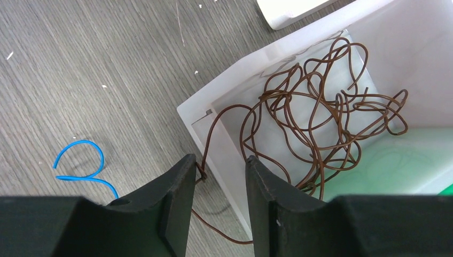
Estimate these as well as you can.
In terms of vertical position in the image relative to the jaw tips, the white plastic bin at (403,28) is further up.
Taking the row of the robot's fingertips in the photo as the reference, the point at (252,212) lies below it.
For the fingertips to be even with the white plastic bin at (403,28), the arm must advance 8.0 centimetres.
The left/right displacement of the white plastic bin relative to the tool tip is 13.3 centimetres right.
